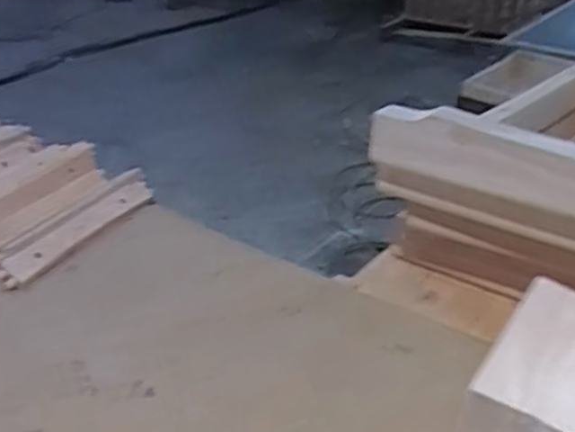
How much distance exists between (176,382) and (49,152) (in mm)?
463

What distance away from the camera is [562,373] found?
23.9 centimetres

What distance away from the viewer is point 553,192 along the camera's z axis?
2.249 feet

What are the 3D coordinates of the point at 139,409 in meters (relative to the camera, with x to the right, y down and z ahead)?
(-0.147, 0.192, 0.673)

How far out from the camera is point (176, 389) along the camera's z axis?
0.69 meters

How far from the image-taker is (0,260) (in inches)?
33.38

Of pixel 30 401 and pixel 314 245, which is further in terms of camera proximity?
pixel 314 245

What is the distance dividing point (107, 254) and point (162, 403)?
0.894ft

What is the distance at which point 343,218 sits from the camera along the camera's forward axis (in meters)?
2.37

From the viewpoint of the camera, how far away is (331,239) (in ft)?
7.53

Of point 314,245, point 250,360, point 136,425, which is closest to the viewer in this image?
point 136,425

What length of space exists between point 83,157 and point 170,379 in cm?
41.8

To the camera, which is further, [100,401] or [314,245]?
[314,245]

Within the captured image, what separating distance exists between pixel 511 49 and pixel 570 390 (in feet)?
5.98

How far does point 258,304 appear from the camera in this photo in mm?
810

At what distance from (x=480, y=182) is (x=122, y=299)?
42.5cm

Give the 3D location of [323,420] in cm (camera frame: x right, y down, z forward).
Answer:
(3.3, 19.2, 65.2)

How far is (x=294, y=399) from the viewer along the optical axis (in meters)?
0.67

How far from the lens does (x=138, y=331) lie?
0.75 meters

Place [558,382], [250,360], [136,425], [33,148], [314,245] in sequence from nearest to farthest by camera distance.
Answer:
1. [558,382]
2. [136,425]
3. [250,360]
4. [33,148]
5. [314,245]

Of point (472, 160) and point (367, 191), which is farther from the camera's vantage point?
point (367, 191)

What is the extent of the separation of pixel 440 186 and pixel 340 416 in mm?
263

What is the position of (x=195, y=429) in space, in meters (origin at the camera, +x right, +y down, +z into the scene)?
(-0.088, 0.202, 0.647)
